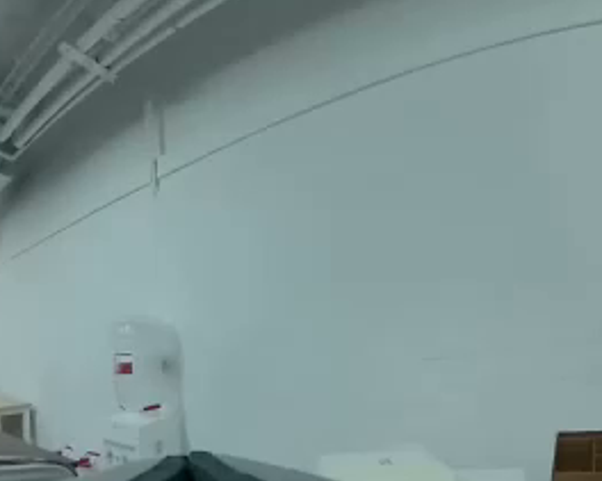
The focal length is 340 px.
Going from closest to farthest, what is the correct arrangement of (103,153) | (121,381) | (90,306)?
1. (121,381)
2. (90,306)
3. (103,153)

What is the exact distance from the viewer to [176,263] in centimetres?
170.5

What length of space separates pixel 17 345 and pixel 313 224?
2900 millimetres

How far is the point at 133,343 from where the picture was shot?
4.599 feet

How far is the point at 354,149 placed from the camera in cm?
144.4

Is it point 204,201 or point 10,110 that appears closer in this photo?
point 204,201

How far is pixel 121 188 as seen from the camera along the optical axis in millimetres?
2007

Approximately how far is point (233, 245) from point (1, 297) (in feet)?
9.676

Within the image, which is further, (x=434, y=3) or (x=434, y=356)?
(x=434, y=3)

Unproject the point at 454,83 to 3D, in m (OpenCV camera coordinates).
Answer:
(0.617, -0.604, 1.334)

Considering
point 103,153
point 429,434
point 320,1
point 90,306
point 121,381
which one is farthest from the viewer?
point 103,153

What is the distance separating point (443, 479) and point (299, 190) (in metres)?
1.150

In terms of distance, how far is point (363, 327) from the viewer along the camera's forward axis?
1290 millimetres

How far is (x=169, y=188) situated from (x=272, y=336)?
1020 millimetres

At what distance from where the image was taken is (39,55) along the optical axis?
5.913 feet

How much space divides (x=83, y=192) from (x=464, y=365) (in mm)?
2521

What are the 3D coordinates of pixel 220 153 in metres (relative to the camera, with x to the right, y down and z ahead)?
(-0.396, -0.451, 1.724)

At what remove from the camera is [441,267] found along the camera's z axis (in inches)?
48.59

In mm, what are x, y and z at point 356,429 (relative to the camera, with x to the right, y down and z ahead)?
(239, 687, 1206)

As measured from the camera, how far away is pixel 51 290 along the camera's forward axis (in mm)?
2183

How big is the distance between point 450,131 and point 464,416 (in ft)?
3.247

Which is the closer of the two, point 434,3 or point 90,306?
point 434,3

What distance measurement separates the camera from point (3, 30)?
1.866m
